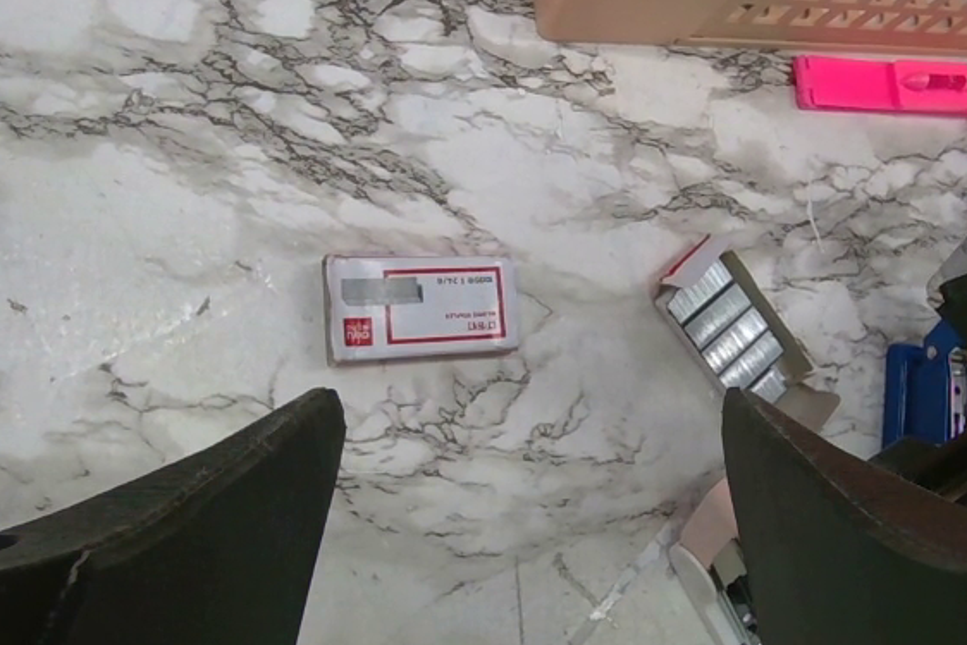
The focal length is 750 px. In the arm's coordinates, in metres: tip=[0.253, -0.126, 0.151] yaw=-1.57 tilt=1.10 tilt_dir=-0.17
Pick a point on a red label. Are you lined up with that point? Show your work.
Red label: at (358, 324)
Going straight down, the gripper lands at: (420, 431)
Gap right in the image ≈ -0.025 m
Gap up in the image ≈ 0.036 m
Image right, in the arm's axes = (cos(yaw), sin(yaw)) = (cos(-1.57), sin(-1.57)) = (0.001, -1.000)
Image up, in the arm's axes = (-sin(yaw), cos(yaw)) = (1.000, 0.001)
Move = gap right · image right + gap up · image up = -0.025 · (0.001, -1.000) + 0.036 · (1.000, 0.001) = (0.036, 0.025) m
Target = tip + move = (0.253, -0.126) + (0.036, 0.025) = (0.289, -0.101) m
Distance to move = √(0.036² + 0.025²) = 0.044 m
Lined up (within 0.02 m)? 0.044 ≥ 0.02, so no
